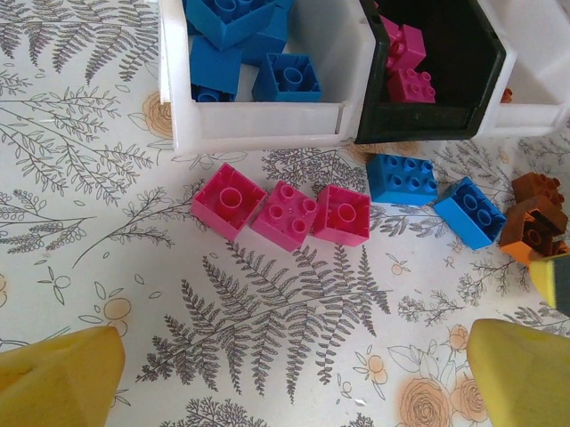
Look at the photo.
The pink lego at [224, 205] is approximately 32 mm in width.
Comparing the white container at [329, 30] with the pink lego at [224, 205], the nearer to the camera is the pink lego.
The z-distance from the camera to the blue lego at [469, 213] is 271 mm.
